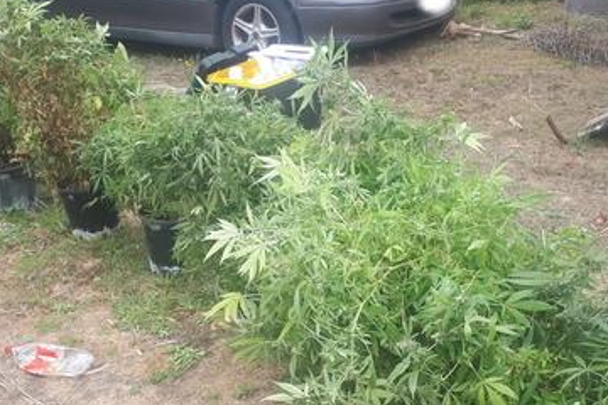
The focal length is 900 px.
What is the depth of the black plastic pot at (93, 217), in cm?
469.5
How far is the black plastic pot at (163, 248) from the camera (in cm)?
418.8
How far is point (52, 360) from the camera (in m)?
3.742
